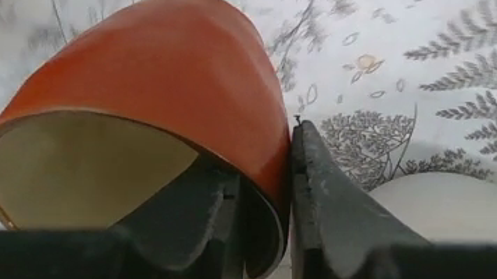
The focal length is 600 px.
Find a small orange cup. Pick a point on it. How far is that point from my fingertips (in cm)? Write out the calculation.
Where the fingertips would meet: pixel (267, 133), depth ≈ 14.9 cm
Small orange cup: pixel (157, 94), depth ≈ 10.9 cm
Ahead = object depth - fingertip depth = 10.9 - 14.9 = -4.0 cm
Right of the fingertips ≈ -2.0 cm
Down from the fingertips ≈ -1.2 cm
Total distance = √(ahead² + right² + down²) = √((-4.0)² + (-2.0)² + (-1.2)²) = 4.6 cm
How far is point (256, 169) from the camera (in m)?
0.111
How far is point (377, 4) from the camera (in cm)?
27.2
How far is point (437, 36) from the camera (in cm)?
27.6
